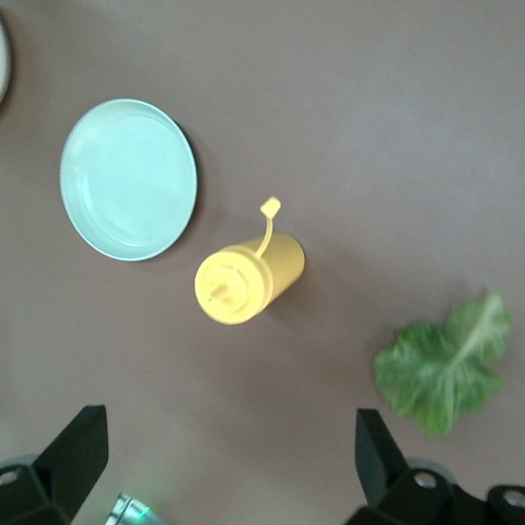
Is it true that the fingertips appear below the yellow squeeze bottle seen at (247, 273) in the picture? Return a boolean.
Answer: true
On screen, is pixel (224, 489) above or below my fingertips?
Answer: below
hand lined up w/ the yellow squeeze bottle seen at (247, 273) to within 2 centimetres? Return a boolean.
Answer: false
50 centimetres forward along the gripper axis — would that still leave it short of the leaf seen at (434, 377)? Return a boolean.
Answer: false
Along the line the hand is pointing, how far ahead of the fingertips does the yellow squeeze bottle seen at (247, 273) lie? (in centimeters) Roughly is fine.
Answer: 18 centimetres
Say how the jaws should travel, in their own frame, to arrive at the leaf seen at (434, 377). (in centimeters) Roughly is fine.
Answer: right by 20 centimetres, down by 10 centimetres, forward by 28 centimetres
